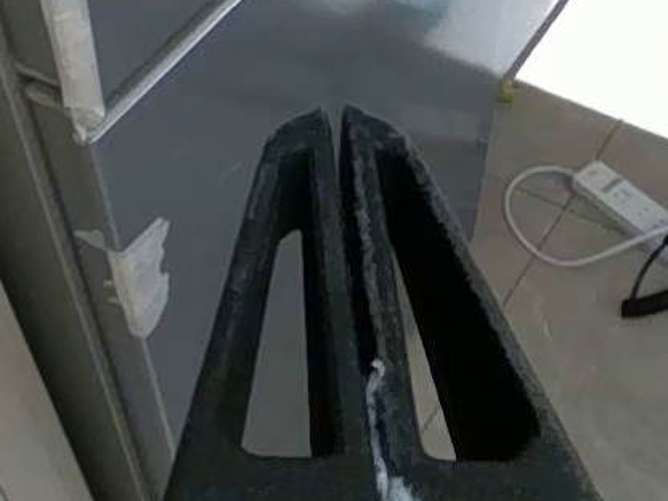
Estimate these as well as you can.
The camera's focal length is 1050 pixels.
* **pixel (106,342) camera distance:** 66.3 cm
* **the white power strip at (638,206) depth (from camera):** 145.8 cm
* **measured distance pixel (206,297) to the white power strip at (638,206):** 90.4 cm
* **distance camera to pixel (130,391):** 70.9 cm
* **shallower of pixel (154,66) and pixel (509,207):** pixel (154,66)
